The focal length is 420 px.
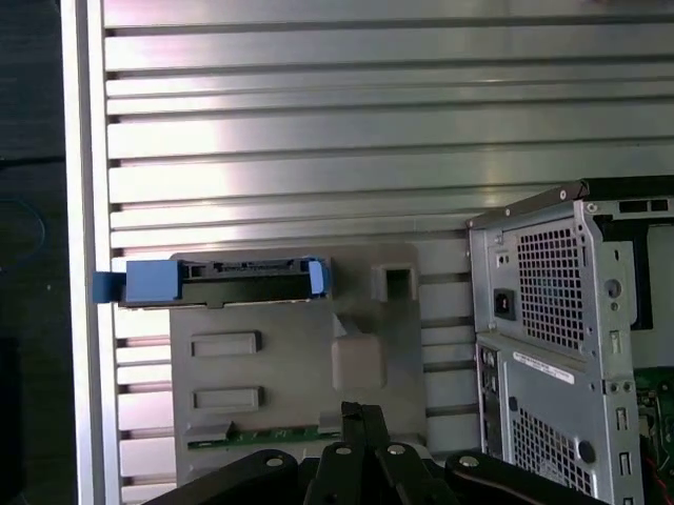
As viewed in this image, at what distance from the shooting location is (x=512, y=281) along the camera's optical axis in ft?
1.060

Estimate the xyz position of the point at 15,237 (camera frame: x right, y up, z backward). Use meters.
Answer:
(-0.895, 0.056, -1.143)

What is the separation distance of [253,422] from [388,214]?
0.712 ft

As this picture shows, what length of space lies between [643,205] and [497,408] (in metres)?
0.186

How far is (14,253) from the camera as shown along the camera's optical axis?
44.91 inches

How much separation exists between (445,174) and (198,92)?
23.6cm

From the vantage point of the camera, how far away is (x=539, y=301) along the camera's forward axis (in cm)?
28.6

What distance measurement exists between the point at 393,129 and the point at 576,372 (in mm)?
250

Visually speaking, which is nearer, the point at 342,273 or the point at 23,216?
the point at 342,273

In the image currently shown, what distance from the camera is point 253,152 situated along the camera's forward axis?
1.223 feet

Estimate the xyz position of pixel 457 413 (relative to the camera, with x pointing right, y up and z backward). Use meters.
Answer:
(0.108, -0.141, -0.372)

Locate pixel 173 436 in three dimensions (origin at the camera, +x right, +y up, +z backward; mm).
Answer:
(-143, -155, -358)

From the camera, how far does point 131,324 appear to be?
0.361m

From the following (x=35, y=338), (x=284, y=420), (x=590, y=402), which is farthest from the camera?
(x=35, y=338)

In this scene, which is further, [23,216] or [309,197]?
[23,216]

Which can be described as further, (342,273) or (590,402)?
(342,273)

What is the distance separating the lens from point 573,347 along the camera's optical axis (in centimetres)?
24.8

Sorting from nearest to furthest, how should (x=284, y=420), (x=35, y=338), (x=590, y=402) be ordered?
(x=590, y=402), (x=284, y=420), (x=35, y=338)

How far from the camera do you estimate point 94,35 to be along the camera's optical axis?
1.207ft

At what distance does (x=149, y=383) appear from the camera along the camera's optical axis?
36.1cm

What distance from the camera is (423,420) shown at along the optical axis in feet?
1.198

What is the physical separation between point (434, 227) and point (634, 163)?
20.4 cm

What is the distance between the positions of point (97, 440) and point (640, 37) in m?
0.622
